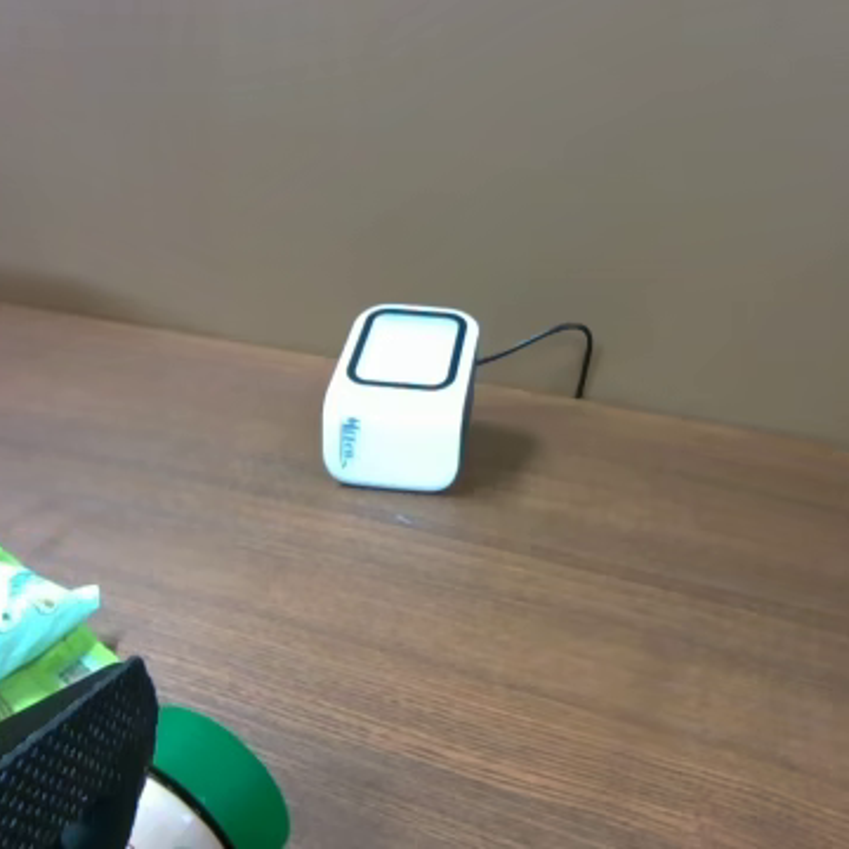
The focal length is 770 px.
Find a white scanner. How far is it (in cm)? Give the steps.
Location: (397, 409)
Edge pixels: (328, 389), (471, 404)
Size in the image = sqrt((471 - 328)^2 + (404 - 389)^2) = 144 px
True size: about 9.2 cm
Depth = focal length * true size / size in the image = 770 * 9.2 / 144 = 49.2 cm
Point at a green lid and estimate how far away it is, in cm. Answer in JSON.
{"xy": [208, 765], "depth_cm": 22.9}
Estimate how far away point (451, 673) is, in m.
0.356
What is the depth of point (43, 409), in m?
0.571
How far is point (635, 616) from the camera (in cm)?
39.9
